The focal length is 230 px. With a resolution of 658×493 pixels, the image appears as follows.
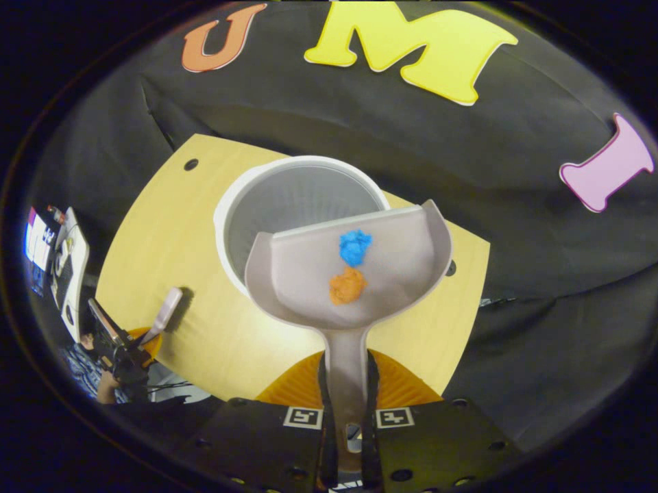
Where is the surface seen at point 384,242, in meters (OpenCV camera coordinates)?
(0.055, -0.004, 0.213)

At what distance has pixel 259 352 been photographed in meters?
0.436

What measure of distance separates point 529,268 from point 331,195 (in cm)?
70.2

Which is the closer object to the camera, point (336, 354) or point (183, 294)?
point (336, 354)

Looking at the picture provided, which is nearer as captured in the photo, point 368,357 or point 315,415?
point 315,415

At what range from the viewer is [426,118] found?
0.333 m

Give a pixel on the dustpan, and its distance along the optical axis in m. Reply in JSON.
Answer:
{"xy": [299, 274], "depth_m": 0.220}

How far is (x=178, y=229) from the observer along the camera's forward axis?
1.679 feet

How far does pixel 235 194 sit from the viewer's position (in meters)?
0.282

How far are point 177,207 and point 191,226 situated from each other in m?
0.106

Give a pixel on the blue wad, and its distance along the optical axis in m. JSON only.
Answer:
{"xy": [356, 246], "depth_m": 0.212}

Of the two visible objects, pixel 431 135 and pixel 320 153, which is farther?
pixel 320 153

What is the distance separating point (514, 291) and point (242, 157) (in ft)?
3.887

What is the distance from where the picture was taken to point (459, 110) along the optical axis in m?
0.275

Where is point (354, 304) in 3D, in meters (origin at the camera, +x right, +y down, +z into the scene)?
(0.021, 0.058, 0.186)

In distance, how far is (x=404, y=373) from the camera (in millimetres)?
95

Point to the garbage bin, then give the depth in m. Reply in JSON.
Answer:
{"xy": [295, 198], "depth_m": 0.353}

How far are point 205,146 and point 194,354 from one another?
2.412 feet

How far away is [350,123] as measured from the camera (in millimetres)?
429

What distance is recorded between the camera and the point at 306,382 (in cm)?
9.2
